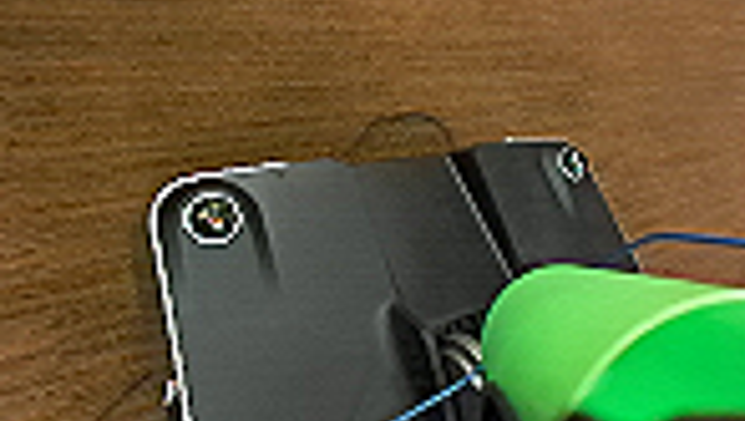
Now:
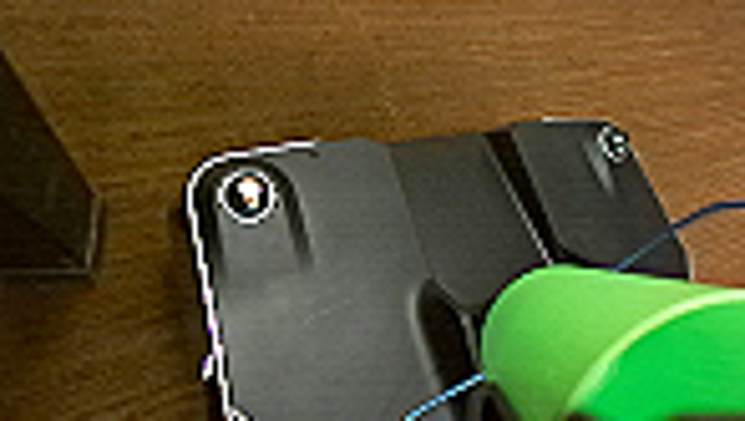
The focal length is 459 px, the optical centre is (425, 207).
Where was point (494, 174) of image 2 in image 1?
[458, 195]
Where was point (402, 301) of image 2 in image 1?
[368, 320]
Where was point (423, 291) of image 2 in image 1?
[388, 310]
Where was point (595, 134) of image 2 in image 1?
[555, 154]
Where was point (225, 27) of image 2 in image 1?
[190, 46]
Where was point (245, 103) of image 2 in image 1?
[210, 123]
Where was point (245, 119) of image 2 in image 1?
[210, 138]
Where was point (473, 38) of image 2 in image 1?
[438, 61]
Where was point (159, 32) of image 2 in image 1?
[121, 50]
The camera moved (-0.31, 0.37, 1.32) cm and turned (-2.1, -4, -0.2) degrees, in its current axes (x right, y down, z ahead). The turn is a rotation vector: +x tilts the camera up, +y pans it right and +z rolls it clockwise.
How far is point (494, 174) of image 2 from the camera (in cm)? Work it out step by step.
Match in image 1: (458, 195)
Lens distortion: small
With the camera's turn undone = (458, 195) rotated by (2.1, 4, 0.2) degrees = (491, 178)
Shift in y = 178 - 174 = 4 px, too small to triangulate
Depth: about 66.7 cm
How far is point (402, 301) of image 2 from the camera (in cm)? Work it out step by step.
Match in image 1: (368, 320)
Lens distortion: small
With the camera's turn undone = (368, 320) rotated by (2.1, 4, 0.2) degrees = (400, 302)
Shift in x = 400 - 402 = -2 px, too small to triangulate
Depth: about 48.4 cm
